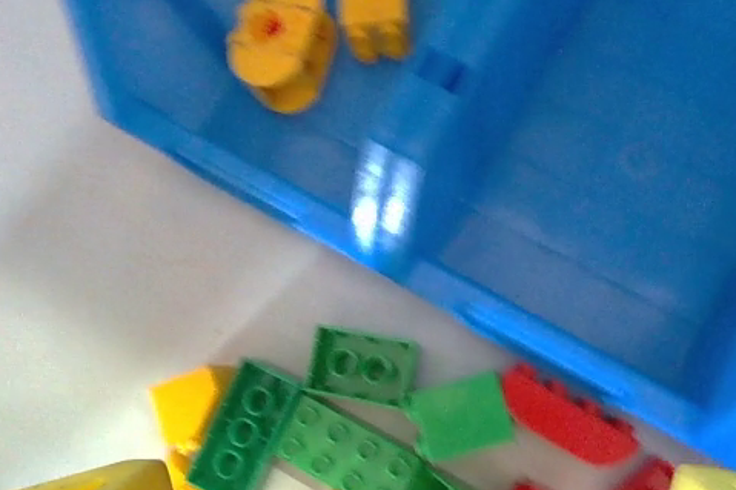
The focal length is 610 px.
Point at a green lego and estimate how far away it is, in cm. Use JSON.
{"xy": [357, 364], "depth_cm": 28.1}
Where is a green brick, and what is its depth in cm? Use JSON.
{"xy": [229, 467], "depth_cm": 28.2}
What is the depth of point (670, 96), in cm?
30.2
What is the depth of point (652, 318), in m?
0.286
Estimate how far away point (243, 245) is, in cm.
32.0
